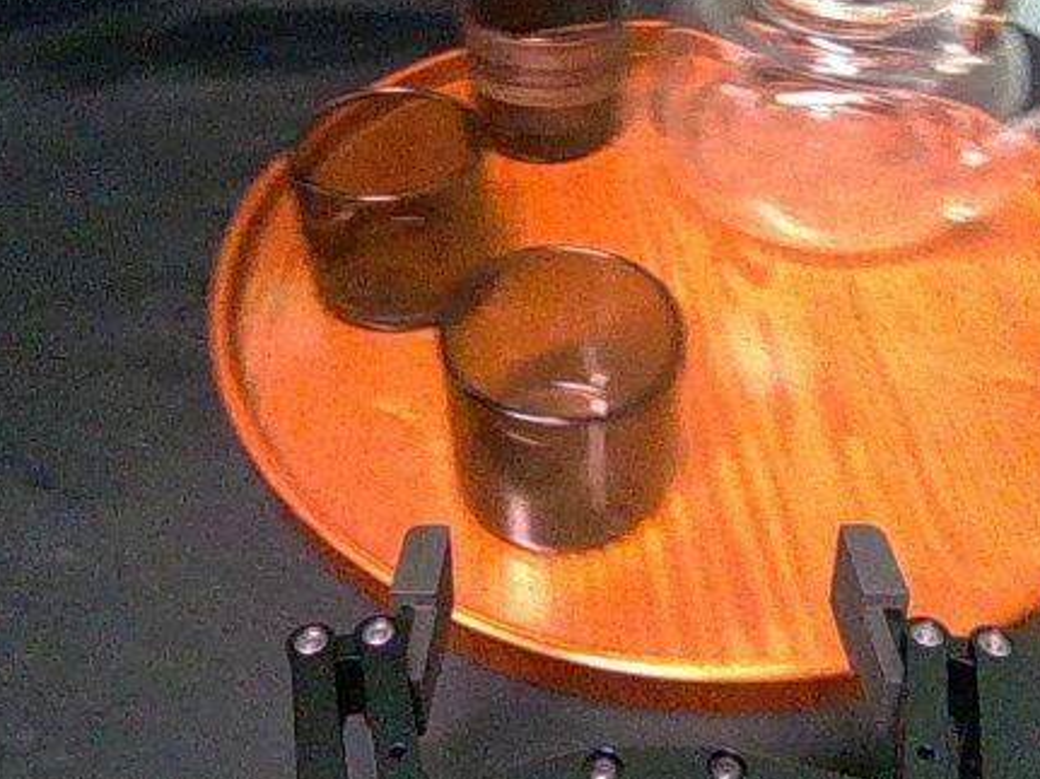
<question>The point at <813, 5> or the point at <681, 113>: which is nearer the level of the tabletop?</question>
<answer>The point at <681, 113></answer>
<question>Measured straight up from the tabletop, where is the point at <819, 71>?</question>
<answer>7.4 centimeters</answer>
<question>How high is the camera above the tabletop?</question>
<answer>23.9 centimeters</answer>
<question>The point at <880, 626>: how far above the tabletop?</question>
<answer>10.3 centimeters</answer>
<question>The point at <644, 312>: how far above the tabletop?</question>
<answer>5.0 centimeters</answer>
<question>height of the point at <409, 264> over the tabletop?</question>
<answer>3.3 centimeters</answer>
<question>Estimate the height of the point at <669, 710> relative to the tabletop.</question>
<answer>0.0 centimeters</answer>
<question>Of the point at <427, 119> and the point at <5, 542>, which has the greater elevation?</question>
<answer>The point at <427, 119></answer>
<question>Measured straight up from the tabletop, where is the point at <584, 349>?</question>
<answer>2.1 centimeters</answer>
